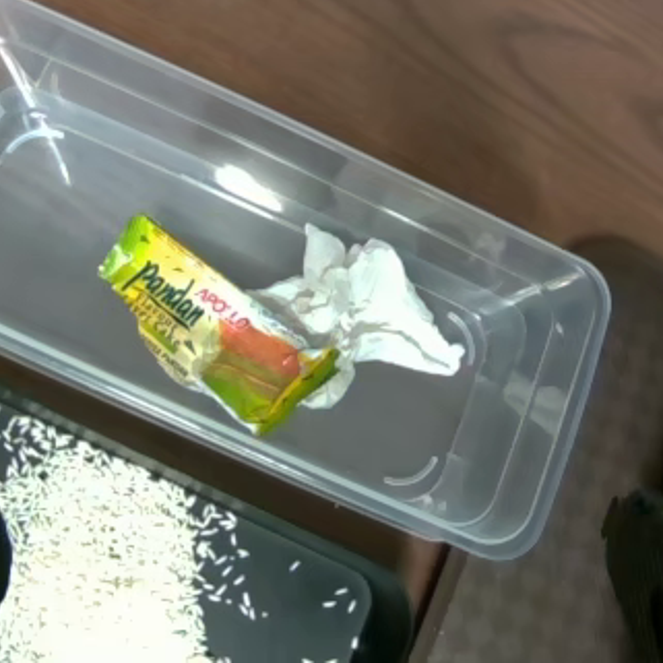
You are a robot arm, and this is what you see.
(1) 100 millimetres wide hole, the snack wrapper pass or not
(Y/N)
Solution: Y
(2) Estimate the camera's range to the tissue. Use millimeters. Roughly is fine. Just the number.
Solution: 340
